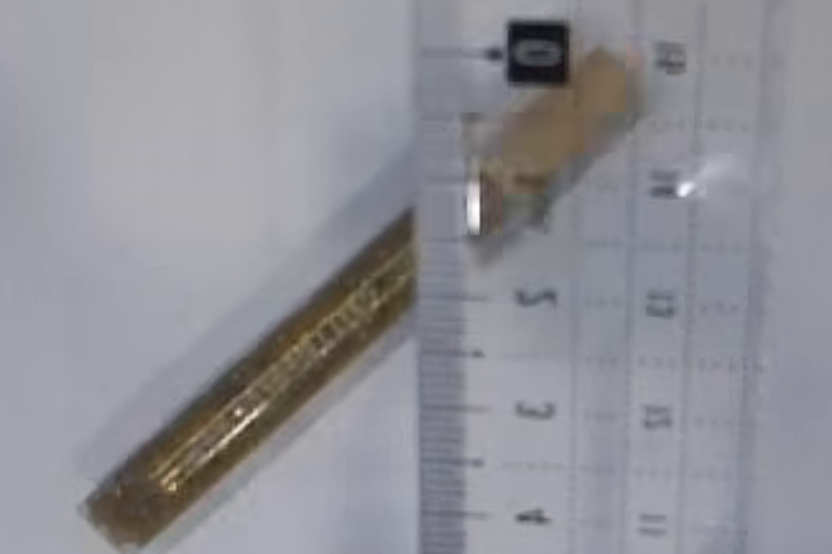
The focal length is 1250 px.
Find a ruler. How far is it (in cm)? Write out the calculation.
Location: (593, 348)
Edges: (422, 500), (749, 500)
Span in pixels = 749 - 422 = 327 px
True span ≈ 2.9 cm
Depth = focal length · true span / span in pixels = 1250 · 2.9 / 327 = 11.1 cm
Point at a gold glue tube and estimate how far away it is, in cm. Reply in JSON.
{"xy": [560, 128], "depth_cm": 10.2}
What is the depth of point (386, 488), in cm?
24.8
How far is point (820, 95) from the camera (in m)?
0.246
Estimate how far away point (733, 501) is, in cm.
11.1
